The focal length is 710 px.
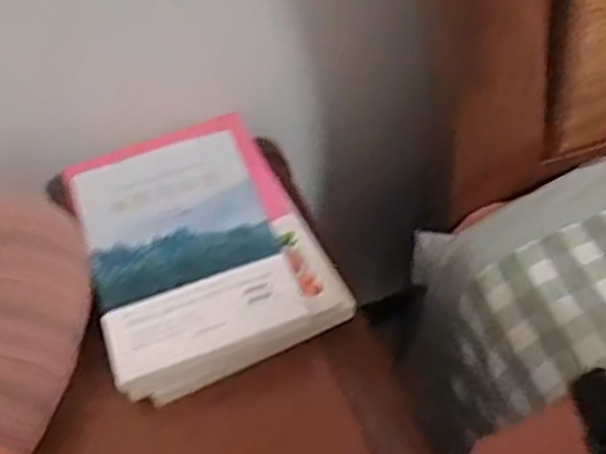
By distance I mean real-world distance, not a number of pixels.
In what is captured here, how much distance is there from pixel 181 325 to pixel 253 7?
321 mm

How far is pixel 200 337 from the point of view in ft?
1.705

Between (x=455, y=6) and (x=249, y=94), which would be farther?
(x=249, y=94)

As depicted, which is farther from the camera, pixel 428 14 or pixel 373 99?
pixel 373 99

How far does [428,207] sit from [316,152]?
0.134 m

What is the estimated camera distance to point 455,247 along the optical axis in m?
0.657

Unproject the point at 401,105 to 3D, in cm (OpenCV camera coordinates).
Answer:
(9.6, -11.9, 69.8)

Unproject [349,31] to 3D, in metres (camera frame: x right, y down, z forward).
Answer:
(0.044, -0.184, 0.669)

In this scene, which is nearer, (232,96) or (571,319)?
(571,319)

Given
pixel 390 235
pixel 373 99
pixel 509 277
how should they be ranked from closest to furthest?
1. pixel 509 277
2. pixel 373 99
3. pixel 390 235

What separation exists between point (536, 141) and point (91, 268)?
0.405 m

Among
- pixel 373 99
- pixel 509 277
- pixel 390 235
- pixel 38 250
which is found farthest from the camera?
pixel 390 235

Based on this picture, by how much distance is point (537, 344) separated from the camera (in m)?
0.560

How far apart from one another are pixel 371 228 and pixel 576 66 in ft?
0.916

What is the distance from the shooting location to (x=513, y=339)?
1.894 feet

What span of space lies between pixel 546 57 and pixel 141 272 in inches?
14.62

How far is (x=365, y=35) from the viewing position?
661 millimetres

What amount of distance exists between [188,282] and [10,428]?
0.160m

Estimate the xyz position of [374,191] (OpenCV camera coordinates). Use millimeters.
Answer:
(78, -38, 770)

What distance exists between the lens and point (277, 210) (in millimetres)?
601

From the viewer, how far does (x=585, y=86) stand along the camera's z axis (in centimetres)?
62.5

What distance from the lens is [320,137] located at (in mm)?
758

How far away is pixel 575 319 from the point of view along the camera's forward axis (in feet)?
1.834
